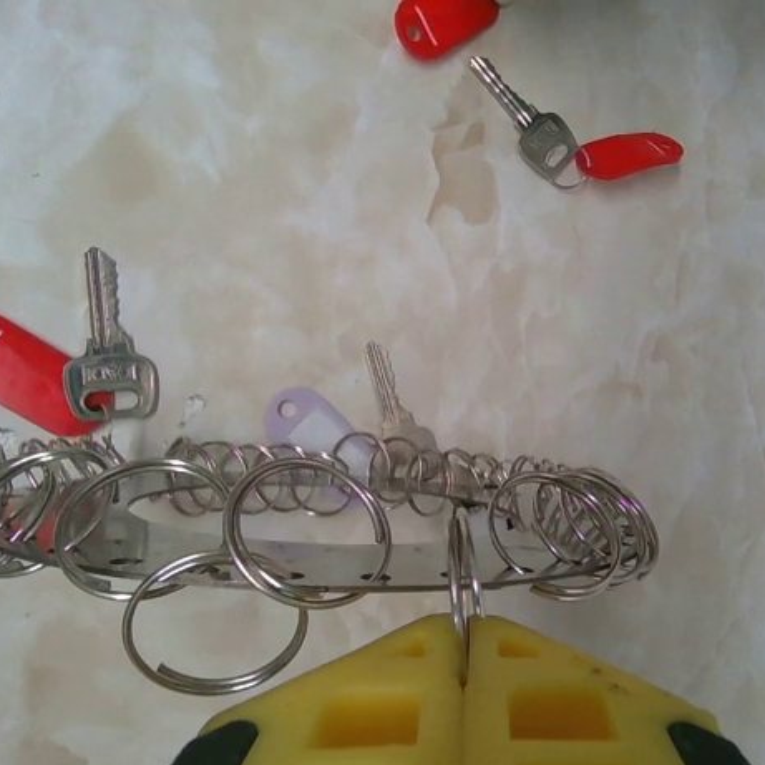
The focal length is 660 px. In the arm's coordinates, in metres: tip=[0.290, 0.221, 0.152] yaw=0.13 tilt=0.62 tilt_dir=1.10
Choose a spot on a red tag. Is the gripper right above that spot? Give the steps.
Red tag: at (430, 25)
Spot straight below the gripper: (307, 525)
Gap right in the image ≈ 0.038 m
Gap up in the image ≈ 0.179 m
Image right, in the arm's axes = (cos(yaw), sin(yaw)) = (cos(0.13), sin(0.13)) = (0.992, 0.130)
Image up, in the arm's axes = (-sin(yaw), cos(yaw)) = (-0.130, 0.992)
Move = gap right × image right + gap up × image up = 0.038 × (0.992, 0.130) + 0.179 × (-0.130, 0.992) = (0.014, 0.183) m
New position = tip + move = (0.290, 0.221) + (0.014, 0.183) = (0.304, 0.404) m
Length of the move = √(0.014² + 0.183²) = 0.184 m
Lined up (within 0.02 m)? 0.184 ≥ 0.02, so no
